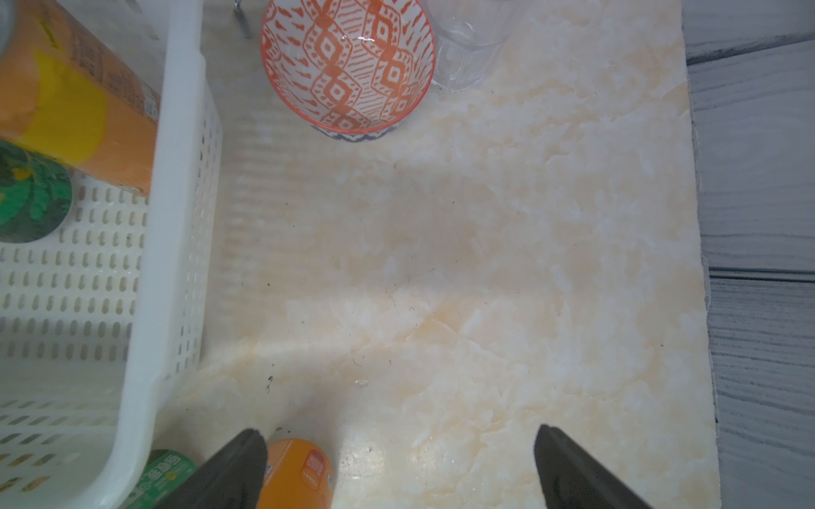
[INFO] gripper tip distance to the red-patterned bowl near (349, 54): 25.6 centimeters
[INFO] claw tip to the orange can near (298, 479) distance: 12.7 centimeters
[INFO] the white perforated basket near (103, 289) distance from lens: 21.1 centimeters
[INFO] the white perforated basket left-right offset from the fingertips: left 22.3 centimeters
